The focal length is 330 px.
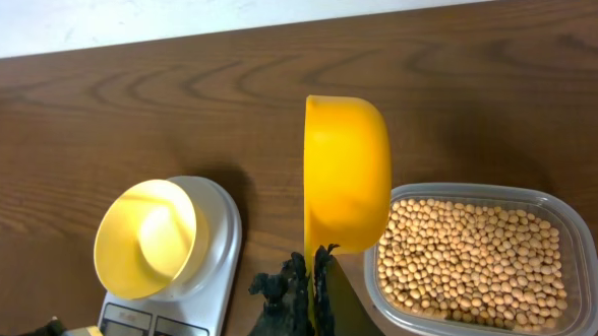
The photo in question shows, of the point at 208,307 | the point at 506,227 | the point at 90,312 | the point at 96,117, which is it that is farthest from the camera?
the point at 96,117

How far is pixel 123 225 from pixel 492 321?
36.0 cm

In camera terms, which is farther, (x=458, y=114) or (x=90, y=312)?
(x=90, y=312)

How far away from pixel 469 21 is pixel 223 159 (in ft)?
1.200

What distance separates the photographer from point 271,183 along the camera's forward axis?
40.4cm

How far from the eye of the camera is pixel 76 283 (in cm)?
42.8

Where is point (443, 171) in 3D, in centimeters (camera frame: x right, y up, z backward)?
(15.6, -0.3, -35.2)

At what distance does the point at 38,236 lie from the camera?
47.9 centimetres

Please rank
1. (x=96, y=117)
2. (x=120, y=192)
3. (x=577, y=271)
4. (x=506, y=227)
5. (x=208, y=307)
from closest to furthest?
(x=577, y=271) → (x=506, y=227) → (x=208, y=307) → (x=120, y=192) → (x=96, y=117)

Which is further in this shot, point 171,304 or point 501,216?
point 171,304

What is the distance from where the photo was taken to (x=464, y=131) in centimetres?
36.5

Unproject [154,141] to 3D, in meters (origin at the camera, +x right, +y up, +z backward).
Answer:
(-0.213, 0.039, -0.485)

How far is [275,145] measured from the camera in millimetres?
422

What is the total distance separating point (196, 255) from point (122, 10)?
43.2 cm

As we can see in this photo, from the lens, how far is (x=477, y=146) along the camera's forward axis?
1.163 ft

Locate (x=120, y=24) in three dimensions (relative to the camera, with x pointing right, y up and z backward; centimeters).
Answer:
(-30.0, 24.2, -55.2)

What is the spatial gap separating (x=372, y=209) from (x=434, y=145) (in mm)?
301

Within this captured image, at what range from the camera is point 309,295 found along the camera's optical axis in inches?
3.01

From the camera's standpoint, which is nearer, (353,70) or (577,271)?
(577,271)

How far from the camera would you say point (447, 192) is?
0.913ft

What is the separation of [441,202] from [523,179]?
115mm

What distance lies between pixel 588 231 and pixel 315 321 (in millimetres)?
266

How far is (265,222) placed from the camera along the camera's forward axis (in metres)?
0.385
